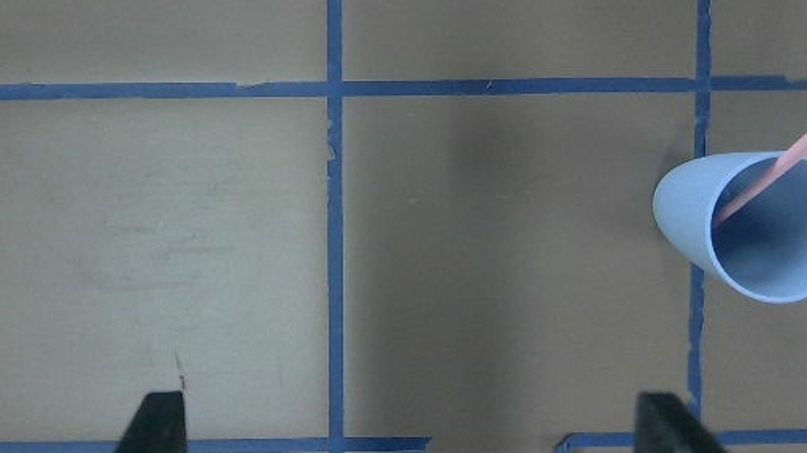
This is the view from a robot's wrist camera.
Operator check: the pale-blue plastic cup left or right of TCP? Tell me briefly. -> The pale-blue plastic cup? right.
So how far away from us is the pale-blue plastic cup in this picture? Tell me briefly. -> 427 millimetres or so.
